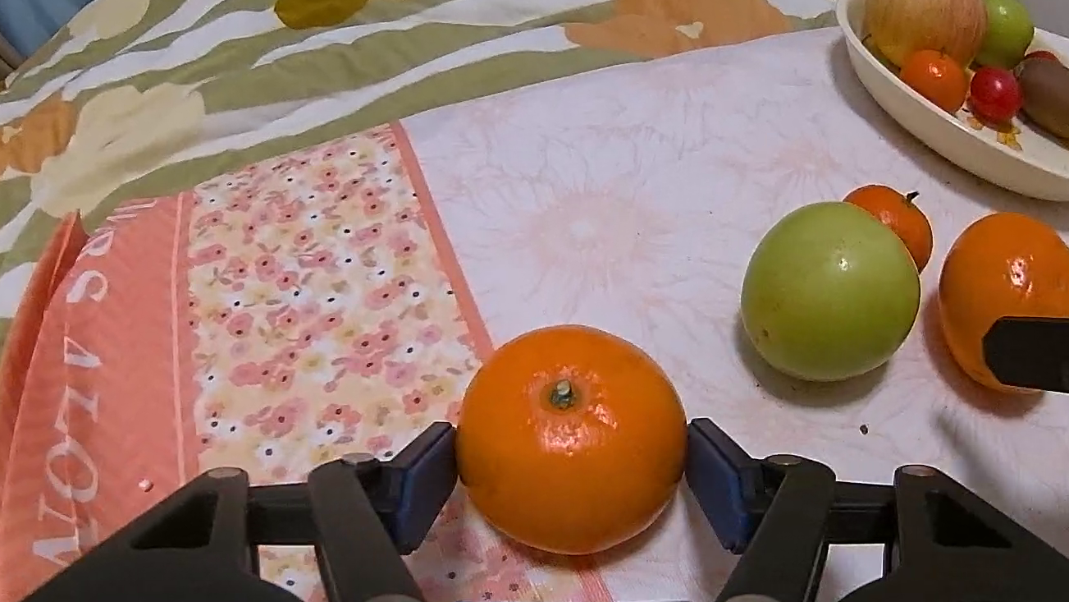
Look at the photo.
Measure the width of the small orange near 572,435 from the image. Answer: 5.2 centimetres
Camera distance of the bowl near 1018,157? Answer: 20.8 centimetres
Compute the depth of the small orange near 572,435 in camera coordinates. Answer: 12.8 centimetres
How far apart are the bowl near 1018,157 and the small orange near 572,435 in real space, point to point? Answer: 22.7 centimetres
